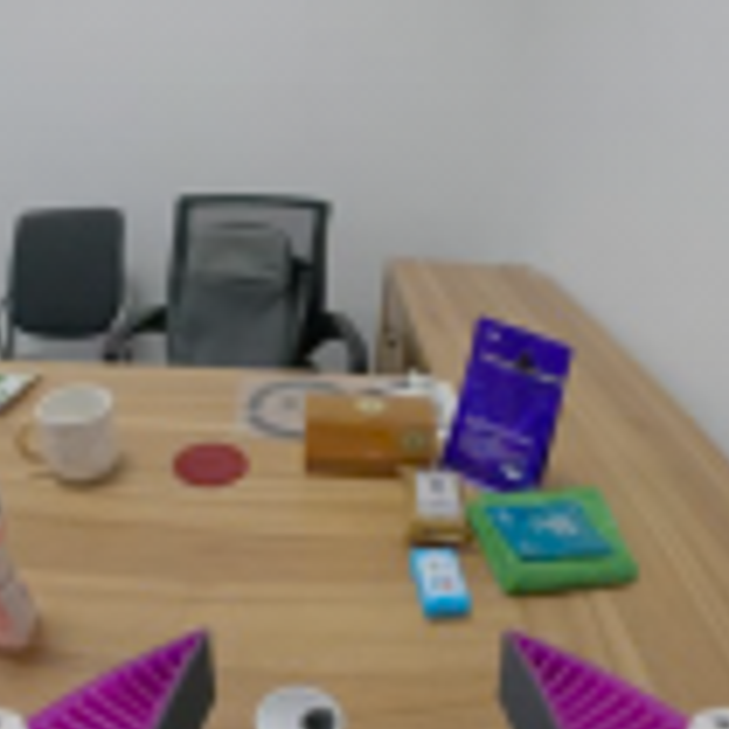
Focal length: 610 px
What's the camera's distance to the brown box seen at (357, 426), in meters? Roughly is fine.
0.68m
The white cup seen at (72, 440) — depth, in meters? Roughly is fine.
0.60m
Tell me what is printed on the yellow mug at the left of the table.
The mug is white, not yellow, and no print is discernible on it.
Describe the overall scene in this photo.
A light wood table holds a white mug, a flat red disc, a brown box, an upright purple package and several small packets, including a blue one and a green one. Two dark office chairs stand behind the table against a plain pale wall, and a wooden surface runs along the right side. Two magenta gripper fingers are visible at the bottom edge.
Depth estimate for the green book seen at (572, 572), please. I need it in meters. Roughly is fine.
0.55m
